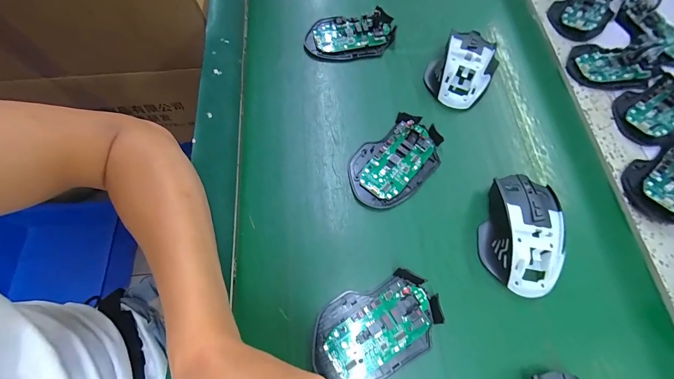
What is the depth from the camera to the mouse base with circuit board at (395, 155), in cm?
33.6
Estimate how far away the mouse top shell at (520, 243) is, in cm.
29.8
